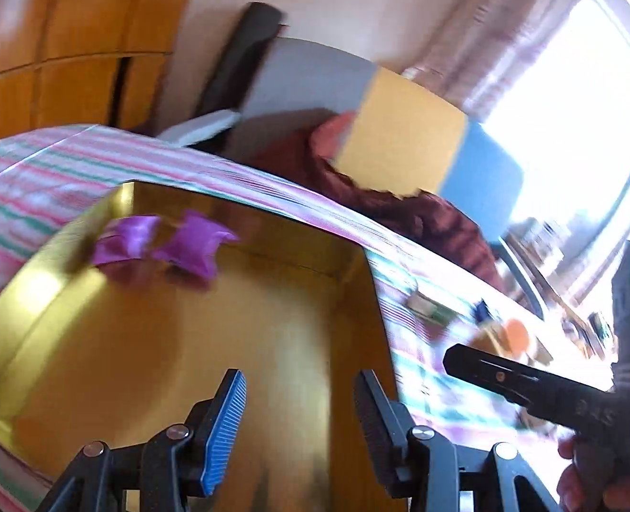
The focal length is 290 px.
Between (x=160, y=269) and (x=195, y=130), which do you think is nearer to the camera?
(x=160, y=269)

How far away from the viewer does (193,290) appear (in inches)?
9.51

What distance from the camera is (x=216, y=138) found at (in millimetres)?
955

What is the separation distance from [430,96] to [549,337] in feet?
2.82

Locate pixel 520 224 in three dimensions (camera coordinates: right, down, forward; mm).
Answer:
(1137, -216, 1329)

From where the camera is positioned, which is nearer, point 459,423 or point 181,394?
point 181,394

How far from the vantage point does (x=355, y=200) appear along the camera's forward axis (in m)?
0.73

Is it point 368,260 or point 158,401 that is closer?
point 158,401

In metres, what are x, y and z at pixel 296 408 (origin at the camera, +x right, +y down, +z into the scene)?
(-0.012, 0.110, 0.192)

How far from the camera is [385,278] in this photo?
1.240ft

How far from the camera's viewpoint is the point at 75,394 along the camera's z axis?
127mm

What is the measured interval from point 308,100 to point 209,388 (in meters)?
0.96

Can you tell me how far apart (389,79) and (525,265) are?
104.2 cm

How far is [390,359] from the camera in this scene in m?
0.19

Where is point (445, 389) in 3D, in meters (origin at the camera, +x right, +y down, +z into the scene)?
(0.139, 0.134, 0.260)

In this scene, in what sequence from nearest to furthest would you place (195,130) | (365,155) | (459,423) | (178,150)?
(459,423) < (178,150) < (195,130) < (365,155)

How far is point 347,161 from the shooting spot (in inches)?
38.20

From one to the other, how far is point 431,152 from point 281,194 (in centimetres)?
73.8

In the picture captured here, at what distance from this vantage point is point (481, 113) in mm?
965

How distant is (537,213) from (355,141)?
116.5 cm

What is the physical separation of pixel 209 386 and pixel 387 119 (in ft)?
3.22

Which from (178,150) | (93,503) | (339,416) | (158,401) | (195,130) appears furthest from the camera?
(195,130)

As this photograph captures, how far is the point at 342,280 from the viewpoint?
12.89 inches
